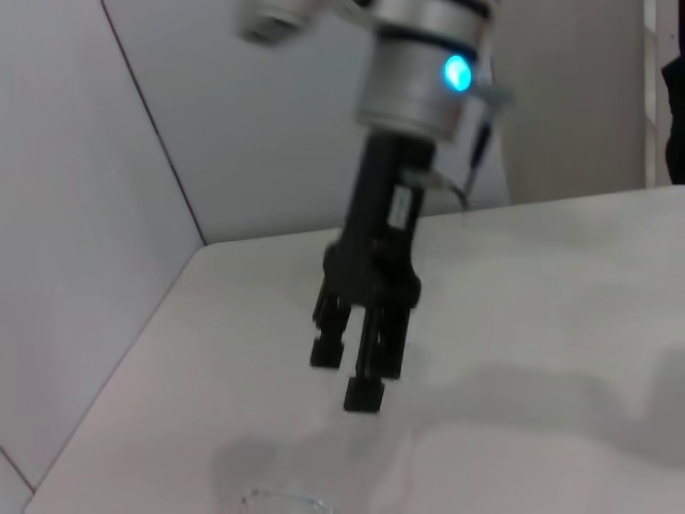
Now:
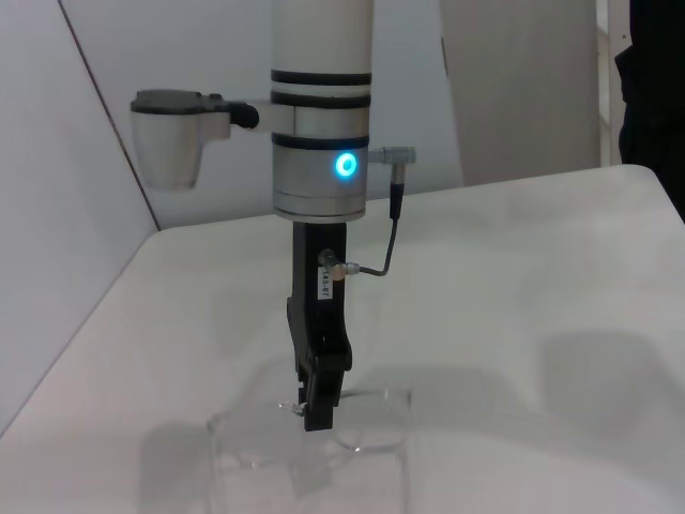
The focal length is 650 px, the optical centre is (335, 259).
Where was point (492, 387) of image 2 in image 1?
[546, 420]
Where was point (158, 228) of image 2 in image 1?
[205, 243]
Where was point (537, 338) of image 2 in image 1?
[591, 370]
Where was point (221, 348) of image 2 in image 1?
[271, 369]
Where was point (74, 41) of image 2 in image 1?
[127, 62]
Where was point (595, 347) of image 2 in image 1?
[652, 381]
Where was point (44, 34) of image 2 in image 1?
[99, 57]
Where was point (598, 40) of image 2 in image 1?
[645, 38]
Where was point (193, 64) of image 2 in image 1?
[242, 84]
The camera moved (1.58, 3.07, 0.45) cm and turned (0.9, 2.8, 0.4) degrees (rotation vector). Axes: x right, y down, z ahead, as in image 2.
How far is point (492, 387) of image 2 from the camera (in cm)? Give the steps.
Match in image 1: (546, 420)
Lens distortion: small
Without the rotation = (546, 420) rotated by (-0.9, -2.8, -0.4) degrees = (513, 427)
Parallax in y = 427 - 387 = 40 px
Pixels from centre = 427 - 259 = 168 px
Depth = (focal length · move down - pixels from centre · move ahead) / parallax = (650 · 3.07 - 168 · 0.45) / 40 = (1995.5 - 75.6) / 40 = 1919.9 / 40 = 48.0 cm
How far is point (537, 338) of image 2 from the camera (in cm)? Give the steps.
Match in image 1: (591, 370)
Lens distortion: small
Without the rotation = (591, 370) rotated by (-0.9, -2.8, -0.4) degrees = (556, 377)
Parallax in y = 377 - 338 = 39 px
Pixels from centre = 377 - 259 = 118 px
Depth = (focal length · move down - pixels from centre · move ahead) / parallax = (650 · 3.07 - 118 · 0.45) / 39 = (1995.5 - 53.1) / 39 = 1942.4 / 39 = 49.8 cm
